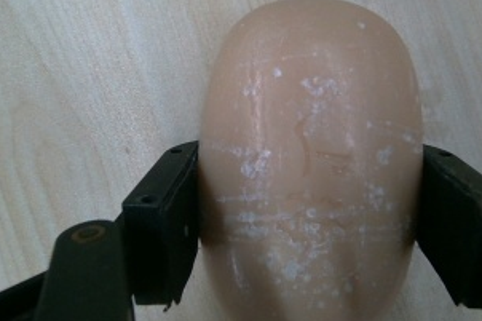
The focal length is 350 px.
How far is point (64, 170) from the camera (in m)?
0.11
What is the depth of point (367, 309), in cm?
7.5
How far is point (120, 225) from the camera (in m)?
0.07
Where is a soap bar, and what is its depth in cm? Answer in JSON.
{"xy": [310, 150], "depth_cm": 7.1}
